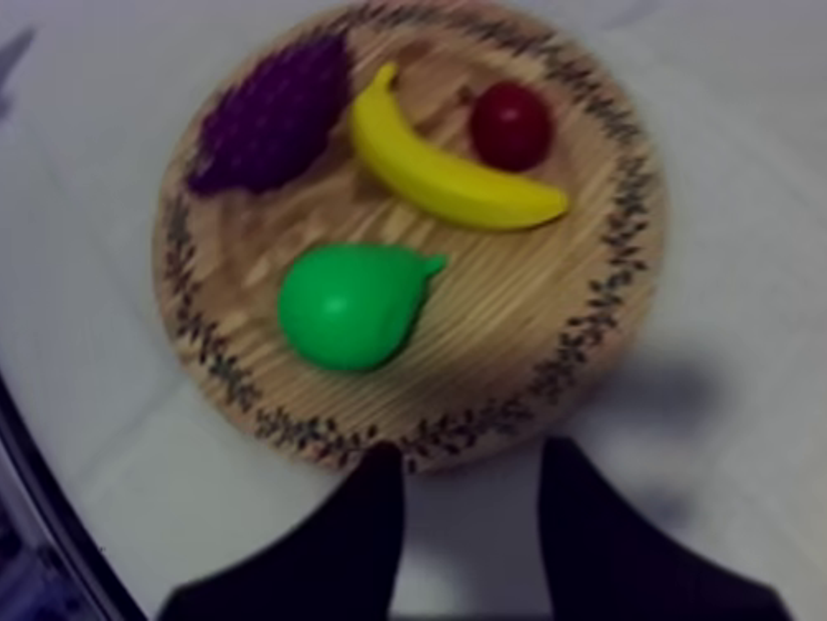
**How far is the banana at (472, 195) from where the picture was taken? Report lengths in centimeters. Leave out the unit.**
31.9

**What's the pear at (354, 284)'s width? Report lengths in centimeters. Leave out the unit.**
6.9

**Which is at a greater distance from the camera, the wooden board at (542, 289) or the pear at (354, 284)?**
wooden board

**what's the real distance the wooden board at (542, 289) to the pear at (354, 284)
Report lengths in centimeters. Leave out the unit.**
10.0

